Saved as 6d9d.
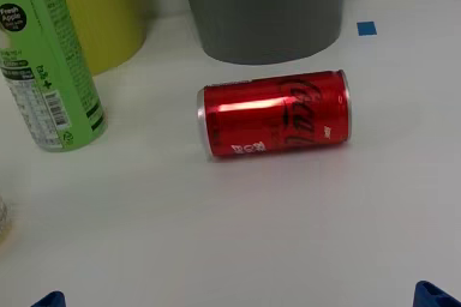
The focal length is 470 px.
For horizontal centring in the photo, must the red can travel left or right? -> left
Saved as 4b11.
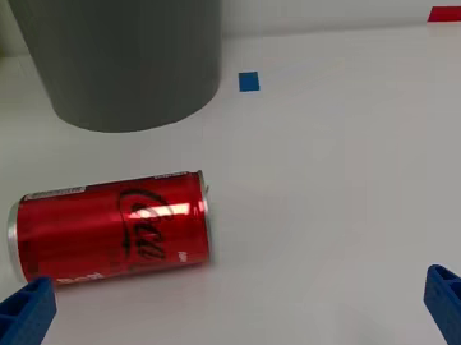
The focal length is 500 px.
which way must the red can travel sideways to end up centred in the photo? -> right
